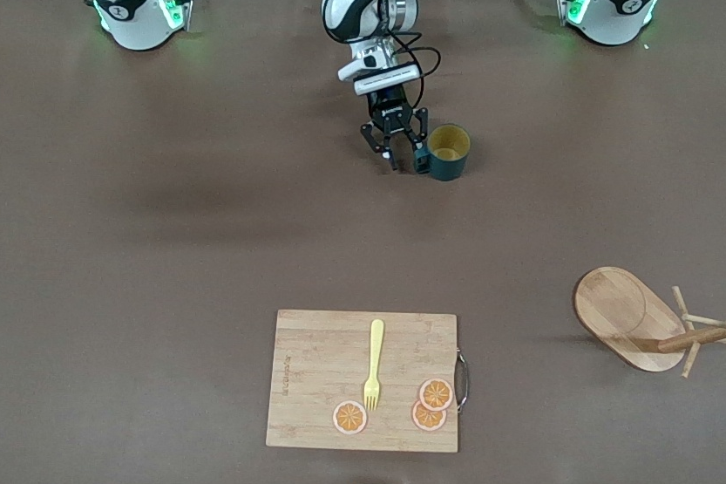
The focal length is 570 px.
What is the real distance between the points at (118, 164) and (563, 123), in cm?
93.3
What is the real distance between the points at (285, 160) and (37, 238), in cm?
51.2
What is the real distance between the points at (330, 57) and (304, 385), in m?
0.701
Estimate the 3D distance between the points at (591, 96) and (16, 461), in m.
1.297
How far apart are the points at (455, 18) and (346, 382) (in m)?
0.828
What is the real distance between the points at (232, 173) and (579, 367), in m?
0.768
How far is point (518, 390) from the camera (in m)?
1.021
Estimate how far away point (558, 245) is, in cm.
111.5
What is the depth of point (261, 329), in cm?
106.9
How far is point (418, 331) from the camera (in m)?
1.042
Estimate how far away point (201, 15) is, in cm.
133.5
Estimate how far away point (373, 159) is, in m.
1.186
